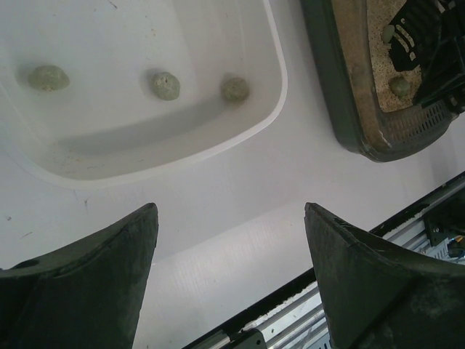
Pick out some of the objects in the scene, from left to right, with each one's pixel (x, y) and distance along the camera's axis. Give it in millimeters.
1. gray clump: [44, 78]; 262 mm
2. white plastic bin: [156, 86]; 313 mm
3. gray clump: [166, 86]; 314 mm
4. gray clump: [235, 89]; 353 mm
5. gray clump: [388, 32]; 458 mm
6. gray clump: [399, 86]; 500 mm

